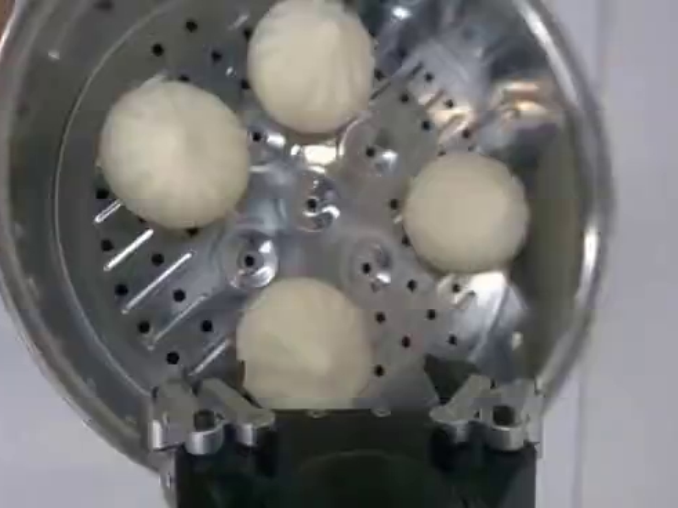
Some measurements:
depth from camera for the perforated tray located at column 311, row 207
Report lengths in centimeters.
26.7
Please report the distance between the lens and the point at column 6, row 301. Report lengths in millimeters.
157
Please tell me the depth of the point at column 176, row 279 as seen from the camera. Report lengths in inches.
9.5
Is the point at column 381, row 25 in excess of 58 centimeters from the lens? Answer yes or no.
No.
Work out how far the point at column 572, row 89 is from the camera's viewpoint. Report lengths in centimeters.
24.2
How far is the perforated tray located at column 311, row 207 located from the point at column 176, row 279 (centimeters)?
8.7
